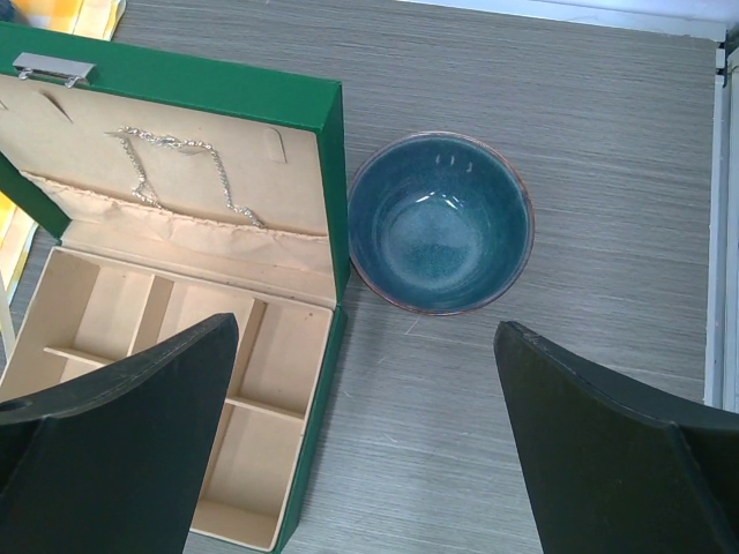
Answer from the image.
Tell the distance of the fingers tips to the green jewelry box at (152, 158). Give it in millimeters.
179 mm

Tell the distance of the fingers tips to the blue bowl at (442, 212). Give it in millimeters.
253 mm

